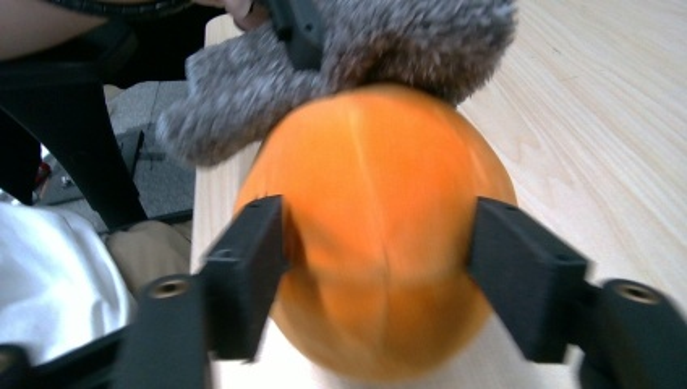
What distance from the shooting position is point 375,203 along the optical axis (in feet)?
0.306

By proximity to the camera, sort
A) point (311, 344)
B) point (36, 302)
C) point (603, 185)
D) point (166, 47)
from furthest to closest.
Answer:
point (166, 47)
point (36, 302)
point (603, 185)
point (311, 344)

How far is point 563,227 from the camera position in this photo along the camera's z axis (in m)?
0.217

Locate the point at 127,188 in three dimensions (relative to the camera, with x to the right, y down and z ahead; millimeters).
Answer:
(-292, -7, 473)

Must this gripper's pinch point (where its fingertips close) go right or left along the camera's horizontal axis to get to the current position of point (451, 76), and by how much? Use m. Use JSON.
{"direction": "right", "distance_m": 0.027}

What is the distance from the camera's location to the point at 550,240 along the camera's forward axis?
0.073 m

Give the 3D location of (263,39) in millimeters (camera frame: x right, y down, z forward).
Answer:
(-35, -67, 152)

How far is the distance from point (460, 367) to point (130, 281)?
273mm

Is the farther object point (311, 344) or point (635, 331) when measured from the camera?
point (311, 344)

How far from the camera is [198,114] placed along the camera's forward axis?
144mm

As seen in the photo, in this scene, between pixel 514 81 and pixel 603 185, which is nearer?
pixel 603 185

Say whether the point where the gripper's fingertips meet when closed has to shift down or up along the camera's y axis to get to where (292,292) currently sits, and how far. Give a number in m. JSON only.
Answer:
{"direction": "down", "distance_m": 0.021}

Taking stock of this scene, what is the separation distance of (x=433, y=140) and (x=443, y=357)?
6.6 centimetres

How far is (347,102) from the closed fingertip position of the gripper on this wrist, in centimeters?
4.0

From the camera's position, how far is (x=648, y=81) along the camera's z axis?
29.5 cm

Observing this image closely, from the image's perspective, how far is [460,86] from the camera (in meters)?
0.123

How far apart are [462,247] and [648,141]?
0.252m

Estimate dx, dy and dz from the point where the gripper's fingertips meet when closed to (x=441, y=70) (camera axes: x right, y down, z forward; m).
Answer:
(0.023, -0.047, 0.003)

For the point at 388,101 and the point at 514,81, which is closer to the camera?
the point at 388,101

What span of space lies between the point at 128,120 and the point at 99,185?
3.908ft

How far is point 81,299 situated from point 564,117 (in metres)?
0.398

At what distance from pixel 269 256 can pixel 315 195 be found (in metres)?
0.022

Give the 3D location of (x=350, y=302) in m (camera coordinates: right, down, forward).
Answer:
(0.002, 0.030, 0.098)

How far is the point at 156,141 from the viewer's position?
135.2 centimetres

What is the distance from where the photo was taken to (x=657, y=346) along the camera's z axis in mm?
52

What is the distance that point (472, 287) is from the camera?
0.321ft

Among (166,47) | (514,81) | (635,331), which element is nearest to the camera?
(635,331)
